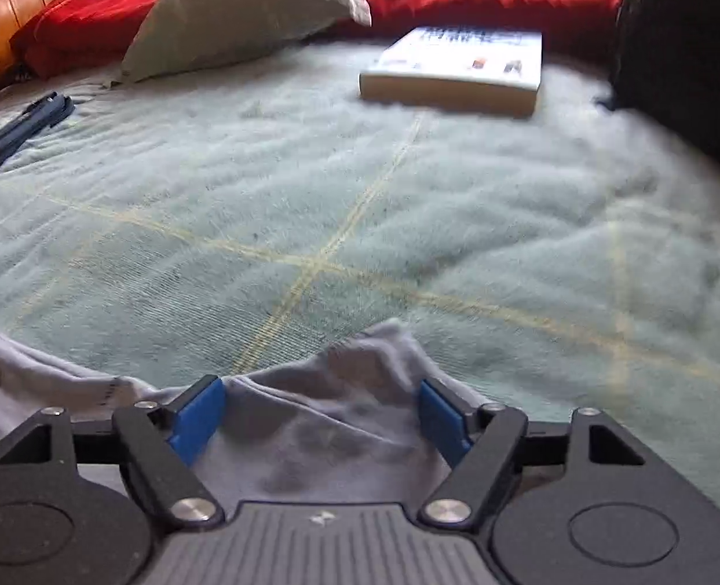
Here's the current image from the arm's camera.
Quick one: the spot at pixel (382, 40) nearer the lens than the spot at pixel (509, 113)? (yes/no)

No.

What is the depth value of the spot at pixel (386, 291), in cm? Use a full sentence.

The distance between the lens and the spot at pixel (386, 291) is 20.8 centimeters.

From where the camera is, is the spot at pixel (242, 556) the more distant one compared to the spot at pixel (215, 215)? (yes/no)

No.

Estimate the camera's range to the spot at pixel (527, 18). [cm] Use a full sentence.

The estimated depth of the spot at pixel (527, 18) from the camera is 50.3 centimeters.

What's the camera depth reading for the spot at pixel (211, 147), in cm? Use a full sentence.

The range from the camera to the spot at pixel (211, 147) is 34.1 centimeters.

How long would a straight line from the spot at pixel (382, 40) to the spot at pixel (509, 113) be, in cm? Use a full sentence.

The direct distance between the spot at pixel (382, 40) and the spot at pixel (509, 113) works out to 32.5 centimeters.

